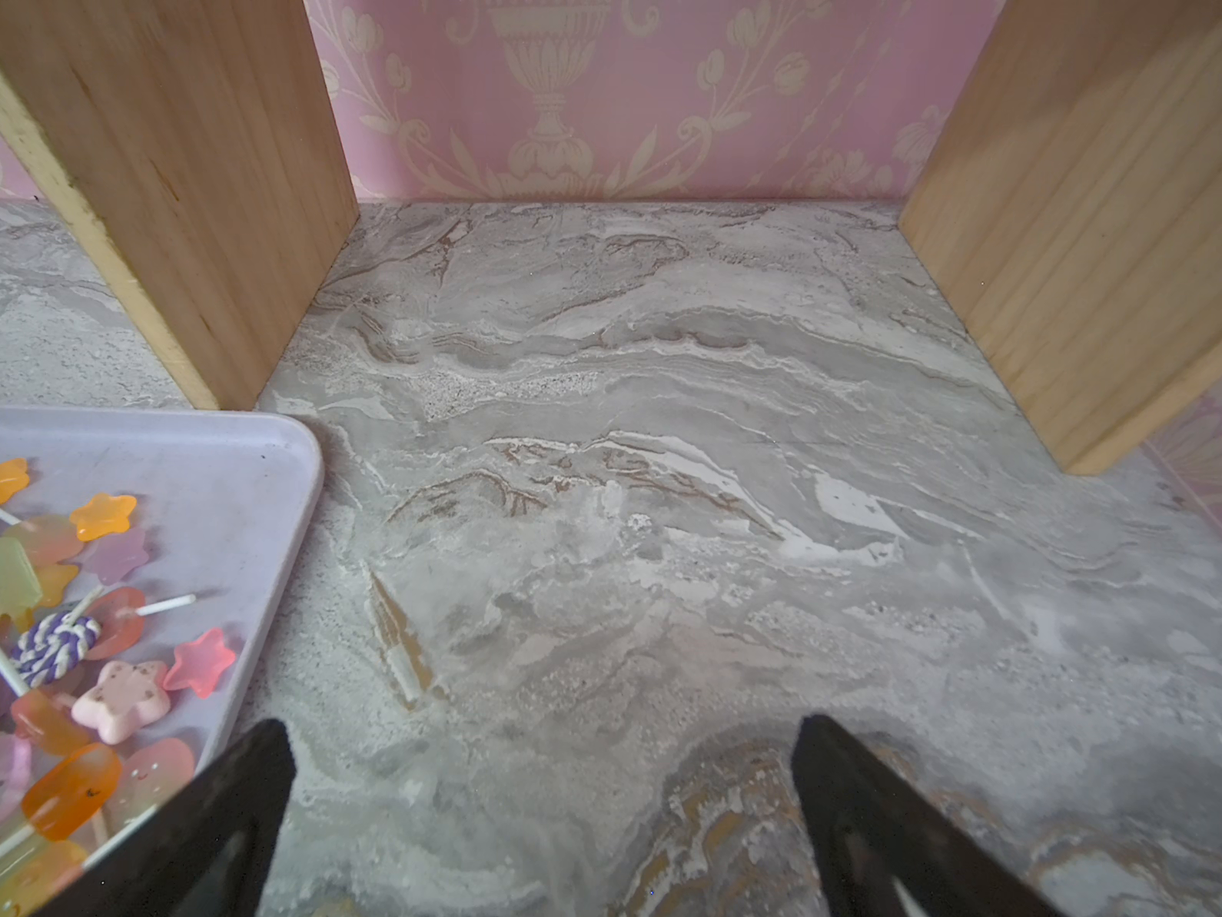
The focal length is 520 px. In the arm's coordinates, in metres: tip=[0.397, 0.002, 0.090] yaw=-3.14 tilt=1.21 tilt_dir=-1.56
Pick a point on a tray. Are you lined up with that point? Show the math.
Tray: pixel (224, 475)
Spot straight below the gripper: (542, 827)
Offset right in the picture ≈ -0.140 m
Offset up in the picture ≈ 0.119 m
Picture right, in the arm's axes = (cos(yaw), sin(yaw)) = (cos(-3.14), sin(-3.14)) = (-1.000, -0.002)
Picture up, in the arm's axes = (-sin(yaw), cos(yaw)) = (0.002, -1.000)
Move = offset right · picture right + offset up · picture up = -0.140 · (-1.000, -0.002) + 0.119 · (0.002, -1.000) = (0.140, -0.119) m
New position = tip + move = (0.397, 0.002) + (0.140, -0.119) = (0.537, -0.117) m
Length of the move = √(0.140² + (-0.119)²) = 0.184 m
Lined up (within 0.02 m)? 0.184 ≥ 0.02, so no
